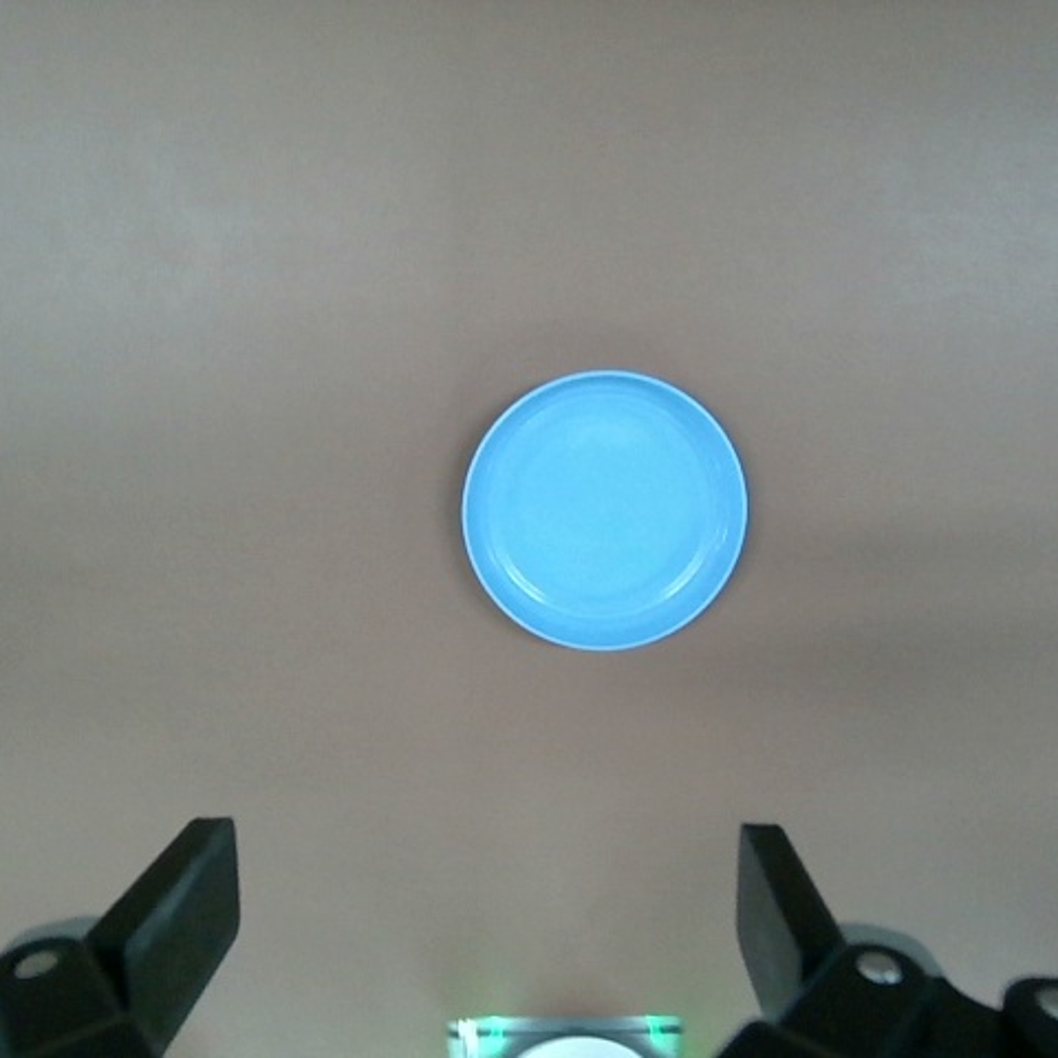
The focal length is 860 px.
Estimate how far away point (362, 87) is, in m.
0.547
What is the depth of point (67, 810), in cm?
65.5
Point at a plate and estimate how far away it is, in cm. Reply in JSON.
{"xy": [602, 490], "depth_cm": 60.6}
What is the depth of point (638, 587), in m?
0.617
